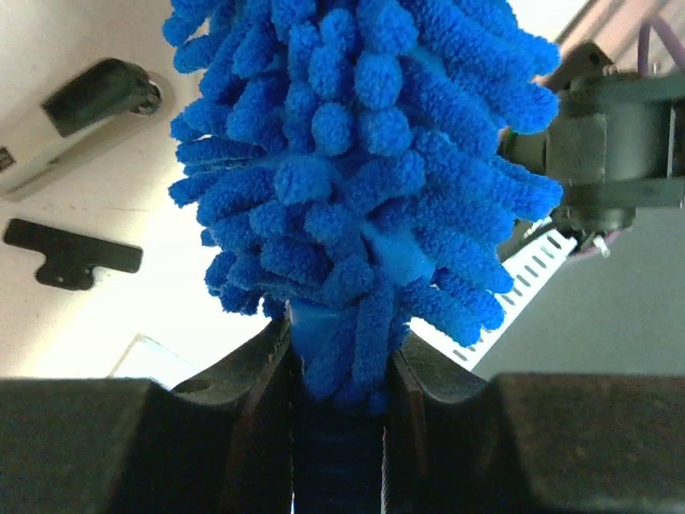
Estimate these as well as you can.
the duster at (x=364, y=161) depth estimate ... 8.6 cm
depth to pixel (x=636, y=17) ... 35.1 cm
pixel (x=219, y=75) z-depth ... 9.5 cm
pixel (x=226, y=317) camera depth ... 35.7 cm
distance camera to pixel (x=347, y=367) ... 9.8 cm
